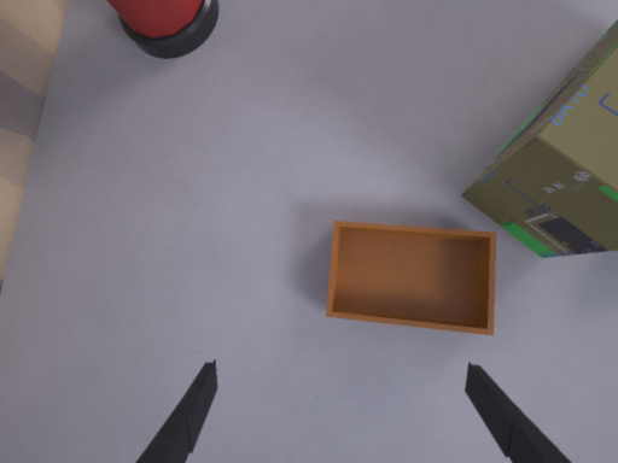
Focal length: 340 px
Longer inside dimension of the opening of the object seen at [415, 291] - 0.10 m
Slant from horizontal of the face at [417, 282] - 0 degrees
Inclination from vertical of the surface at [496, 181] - 0 degrees
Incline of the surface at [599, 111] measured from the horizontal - 0 degrees
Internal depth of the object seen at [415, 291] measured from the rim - 0.02 m
